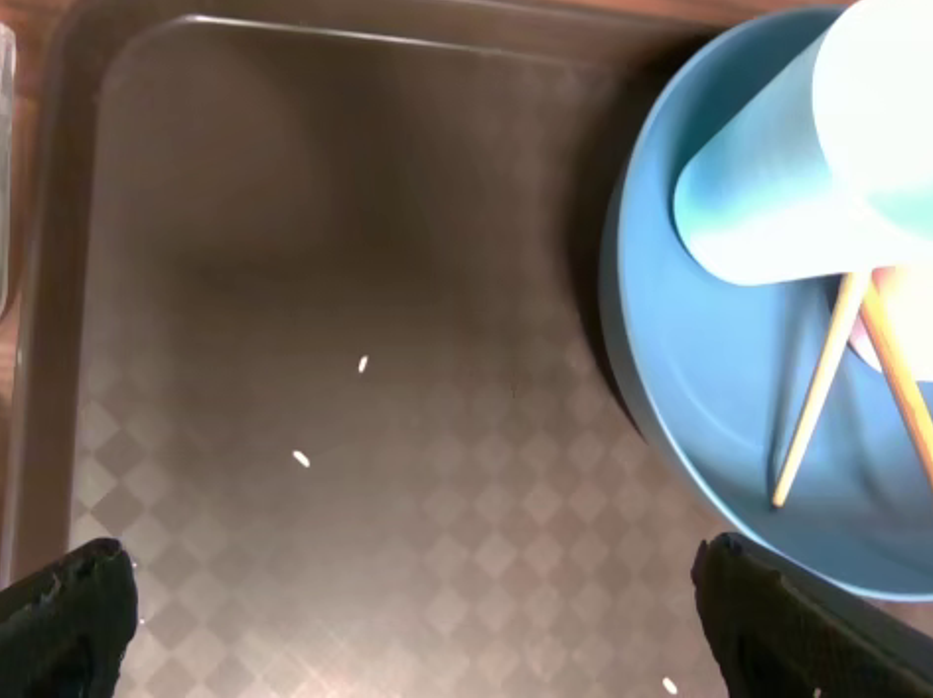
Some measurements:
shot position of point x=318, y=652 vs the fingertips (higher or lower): lower
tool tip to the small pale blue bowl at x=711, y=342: 0.195 metres
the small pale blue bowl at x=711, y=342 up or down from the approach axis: down
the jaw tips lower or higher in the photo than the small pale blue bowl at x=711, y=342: lower
